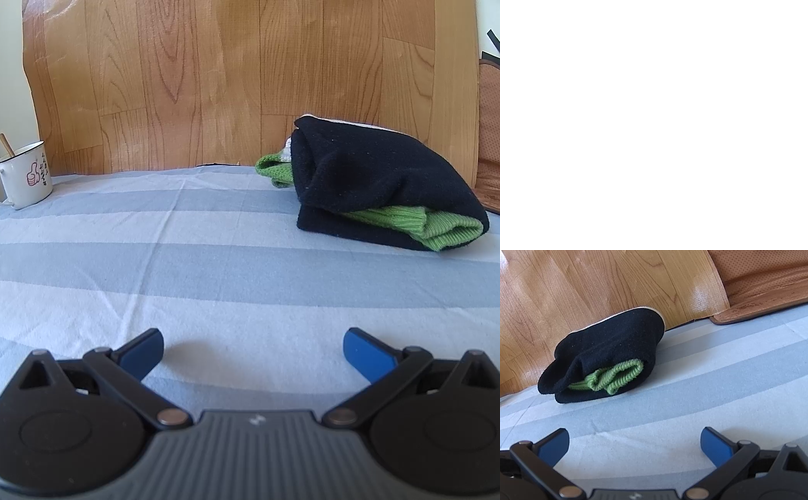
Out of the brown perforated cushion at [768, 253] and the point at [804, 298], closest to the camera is the point at [804, 298].
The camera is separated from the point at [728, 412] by 16 cm.
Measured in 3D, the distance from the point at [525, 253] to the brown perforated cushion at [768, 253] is 51 cm.
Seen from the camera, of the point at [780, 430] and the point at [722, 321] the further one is the point at [722, 321].
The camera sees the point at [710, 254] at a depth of 34 cm.
